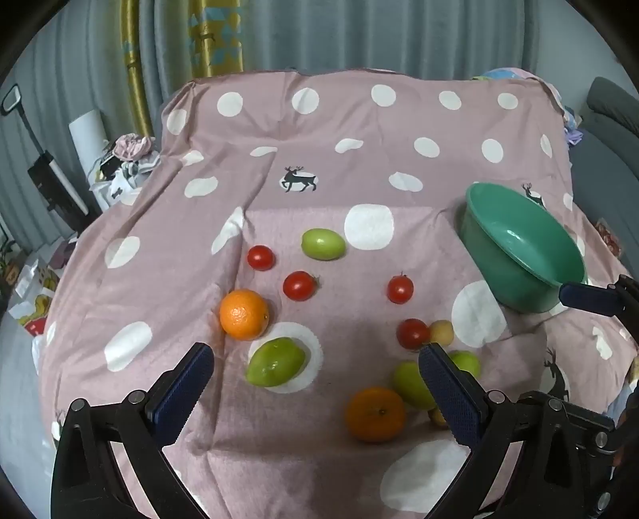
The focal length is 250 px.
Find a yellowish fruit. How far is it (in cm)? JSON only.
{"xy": [442, 334], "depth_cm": 19.7}
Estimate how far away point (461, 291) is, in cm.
23.0
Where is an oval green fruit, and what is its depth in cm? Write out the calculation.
Location: (320, 244)
Edges: (301, 242), (345, 246)
Apparent size = √((345 - 301)² + (246 - 242)²) = 44 px
Physical size ≈ 5.0 cm
Distance from the camera = focal length × physical size / apparent size = 250 × 5.0 / 44 = 28.4 cm
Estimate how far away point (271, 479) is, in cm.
11.8
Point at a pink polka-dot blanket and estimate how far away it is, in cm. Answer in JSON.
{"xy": [384, 153], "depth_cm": 48.3}
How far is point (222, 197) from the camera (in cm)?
38.0
